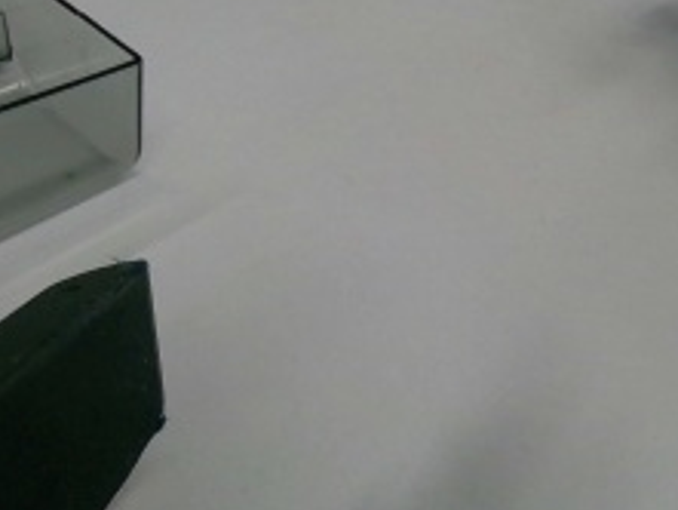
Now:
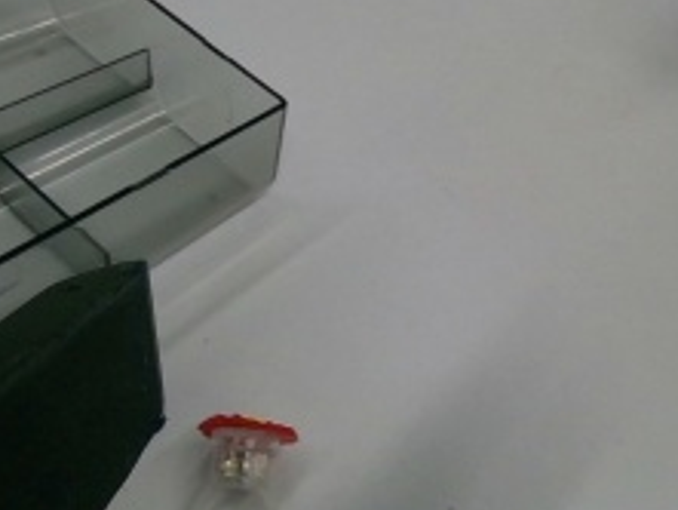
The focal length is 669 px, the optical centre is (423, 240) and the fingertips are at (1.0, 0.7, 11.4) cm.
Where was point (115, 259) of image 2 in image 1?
out of view
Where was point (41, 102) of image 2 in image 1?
out of view
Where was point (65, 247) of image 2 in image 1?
out of view
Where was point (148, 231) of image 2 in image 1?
out of view
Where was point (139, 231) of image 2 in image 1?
out of view
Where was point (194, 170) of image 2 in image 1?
[29, 130]
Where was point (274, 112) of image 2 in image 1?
[127, 67]
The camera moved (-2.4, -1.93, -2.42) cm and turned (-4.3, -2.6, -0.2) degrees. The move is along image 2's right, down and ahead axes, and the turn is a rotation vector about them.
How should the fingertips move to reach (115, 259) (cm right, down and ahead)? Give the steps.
Match in image 1: out of view, so can't triangulate
Depth by eye ≈ 17.6 cm
Right of the camera = (x − centre x) × depth / focal length = (115 − 423) × 17.6 / 669 = -8.1 cm
Down from the camera = (y − centre y) × depth / focal length = (259 − 240) × 17.6 / 669 = 0.5 cm
From the fingertips = (right, down, depth) − fingertips = (-8.1, 0.5, 17.6) − (1.0, 0.7, 11.4) = (-9.1, -0.2, 6.2) cm
Between the fingers? no
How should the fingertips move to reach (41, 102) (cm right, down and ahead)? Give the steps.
Match in image 1: out of view, so can't triangulate
Depth by eye ≈ 20.0 cm
Right of the camera ≈ -11.6 cm
Down from the camera ≈ -4.1 cm
From the fingertips = (right, down, depth) − fingertips = (-11.6, -4.1, 20.0) − (1.0, 0.7, 11.4) = (-12.6, -4.8, 8.6) cm
Between the fingers? no
